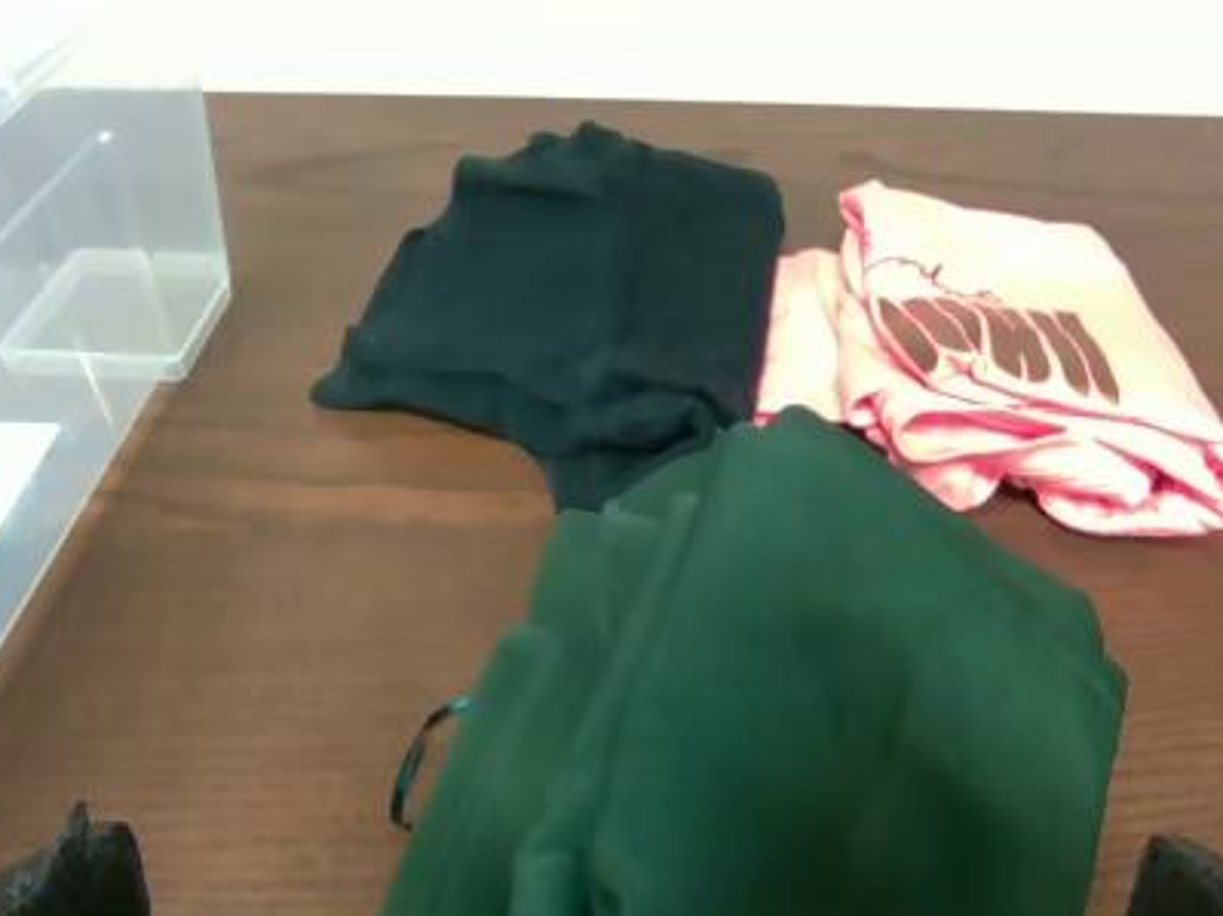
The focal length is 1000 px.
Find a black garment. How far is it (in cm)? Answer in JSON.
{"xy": [559, 326], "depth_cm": 36.4}
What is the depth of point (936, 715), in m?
0.204
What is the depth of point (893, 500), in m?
0.222
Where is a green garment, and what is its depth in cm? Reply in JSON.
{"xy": [737, 902], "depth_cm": 17.0}
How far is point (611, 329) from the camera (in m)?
0.363
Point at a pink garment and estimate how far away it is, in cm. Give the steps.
Location: (967, 338)
Edges: (772, 315), (1207, 406)
Apparent size = √((1207 - 772)² + (406 - 315)²) = 444 px
Actual size ≈ 15.5 cm
Distance from the camera = focal length · actual size / apparent size = 1000 · 15.5 / 444 = 34.9 cm
